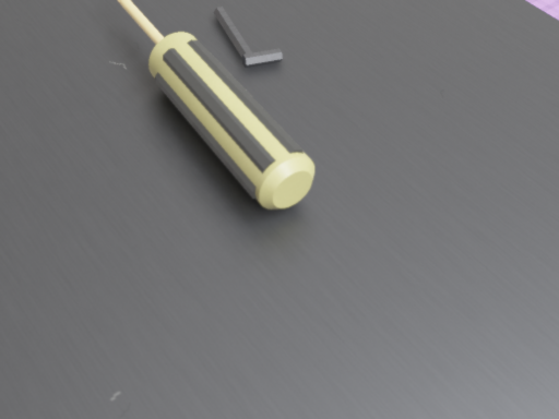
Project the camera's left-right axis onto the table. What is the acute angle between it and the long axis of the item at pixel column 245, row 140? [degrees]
57 degrees
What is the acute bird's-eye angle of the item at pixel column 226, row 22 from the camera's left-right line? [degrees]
67 degrees
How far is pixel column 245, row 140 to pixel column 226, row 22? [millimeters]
91 millimeters
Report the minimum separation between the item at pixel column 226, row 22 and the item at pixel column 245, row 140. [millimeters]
18 millimeters
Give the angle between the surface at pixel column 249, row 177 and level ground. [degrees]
67 degrees
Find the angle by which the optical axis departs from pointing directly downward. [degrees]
44 degrees
